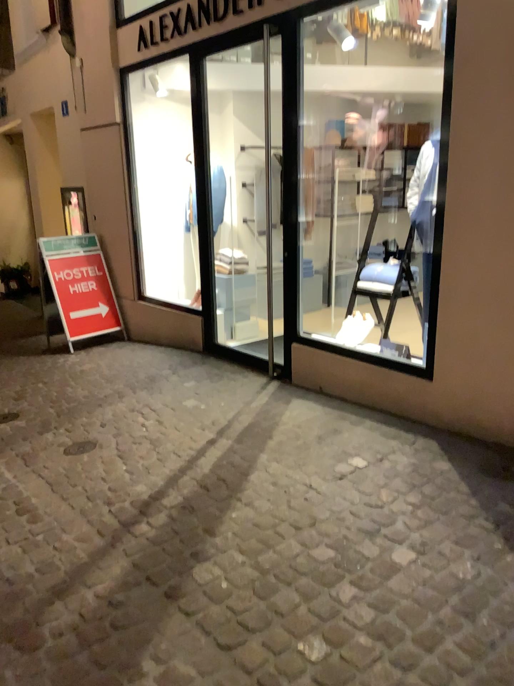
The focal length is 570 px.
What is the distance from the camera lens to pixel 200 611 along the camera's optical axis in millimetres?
1938

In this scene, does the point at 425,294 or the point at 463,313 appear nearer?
the point at 463,313

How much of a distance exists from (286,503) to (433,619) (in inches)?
35.2

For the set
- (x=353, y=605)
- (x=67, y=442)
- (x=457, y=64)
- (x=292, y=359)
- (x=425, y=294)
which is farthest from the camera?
(x=292, y=359)

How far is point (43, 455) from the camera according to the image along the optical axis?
3.33 m

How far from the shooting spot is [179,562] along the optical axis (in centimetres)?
222

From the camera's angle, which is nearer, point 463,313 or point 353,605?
point 353,605

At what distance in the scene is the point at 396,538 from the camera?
2273mm

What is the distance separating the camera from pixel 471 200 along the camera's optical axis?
2.92 m

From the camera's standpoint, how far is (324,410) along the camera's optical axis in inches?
147

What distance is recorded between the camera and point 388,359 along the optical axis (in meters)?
3.56

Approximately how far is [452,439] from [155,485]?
162 centimetres

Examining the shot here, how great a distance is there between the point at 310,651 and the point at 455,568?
660mm

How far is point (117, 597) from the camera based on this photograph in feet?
6.70

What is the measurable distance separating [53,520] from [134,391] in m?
1.82

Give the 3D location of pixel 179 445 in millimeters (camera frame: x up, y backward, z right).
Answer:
(-643, -3350, -450)

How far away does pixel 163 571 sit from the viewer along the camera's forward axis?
2.18 meters

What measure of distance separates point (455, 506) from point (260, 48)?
3102mm

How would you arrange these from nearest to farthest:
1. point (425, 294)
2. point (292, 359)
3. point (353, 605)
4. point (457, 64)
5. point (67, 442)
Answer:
point (353, 605), point (457, 64), point (67, 442), point (425, 294), point (292, 359)

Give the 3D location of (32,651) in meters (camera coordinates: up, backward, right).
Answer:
(-0.99, -1.78, -0.70)

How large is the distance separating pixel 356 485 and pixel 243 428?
3.22ft

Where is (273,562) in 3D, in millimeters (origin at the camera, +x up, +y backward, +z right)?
(-869, -2178, 66)

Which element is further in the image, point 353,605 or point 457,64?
point 457,64
